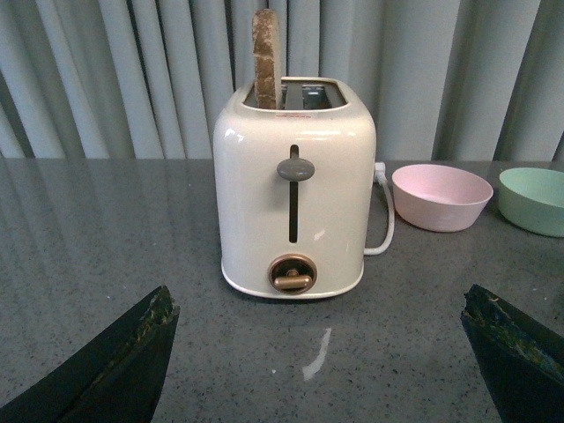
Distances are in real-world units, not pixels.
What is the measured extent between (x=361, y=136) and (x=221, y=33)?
14.65 inches

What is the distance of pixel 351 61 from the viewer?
54.5cm

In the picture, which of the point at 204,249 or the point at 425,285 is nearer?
the point at 425,285

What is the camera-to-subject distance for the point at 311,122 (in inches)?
9.48

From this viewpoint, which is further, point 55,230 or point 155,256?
point 55,230

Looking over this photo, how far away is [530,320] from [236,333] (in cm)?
23.3

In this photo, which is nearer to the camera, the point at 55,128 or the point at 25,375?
the point at 25,375

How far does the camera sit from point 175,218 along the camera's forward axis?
1.461 feet

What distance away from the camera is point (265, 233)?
0.879ft

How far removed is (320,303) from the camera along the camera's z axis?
31.2 centimetres

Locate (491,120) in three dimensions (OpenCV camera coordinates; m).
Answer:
(0.347, -0.160, 0.578)

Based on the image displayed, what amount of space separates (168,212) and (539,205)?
441 mm

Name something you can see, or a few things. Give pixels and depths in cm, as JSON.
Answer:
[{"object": "toaster", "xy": [296, 193], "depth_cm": 24.5}]

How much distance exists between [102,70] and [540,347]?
2.169 ft

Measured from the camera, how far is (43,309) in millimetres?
306

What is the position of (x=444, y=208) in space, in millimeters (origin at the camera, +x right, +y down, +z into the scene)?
(180, -9, 387)

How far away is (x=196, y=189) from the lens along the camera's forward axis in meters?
0.518

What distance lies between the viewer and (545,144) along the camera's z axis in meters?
0.604
